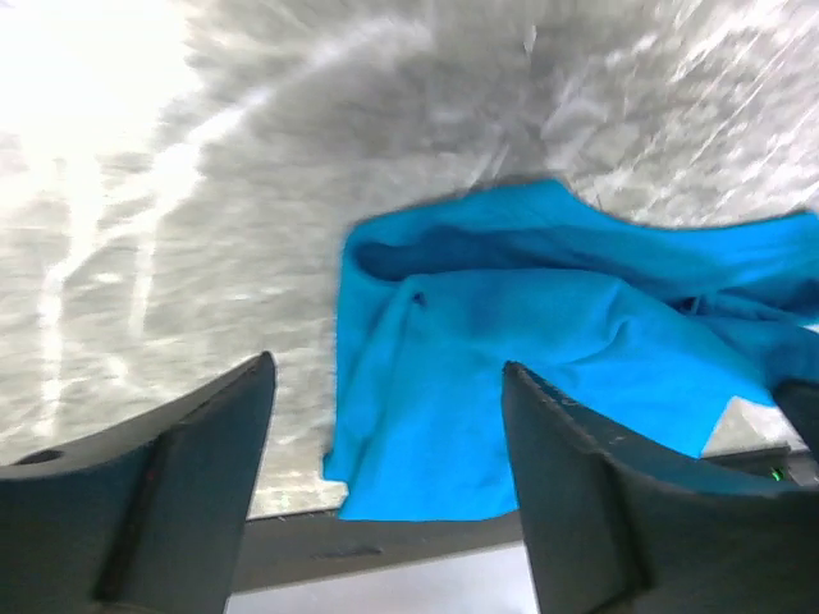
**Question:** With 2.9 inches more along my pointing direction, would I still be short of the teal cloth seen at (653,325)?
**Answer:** no

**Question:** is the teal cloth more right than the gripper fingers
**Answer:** yes

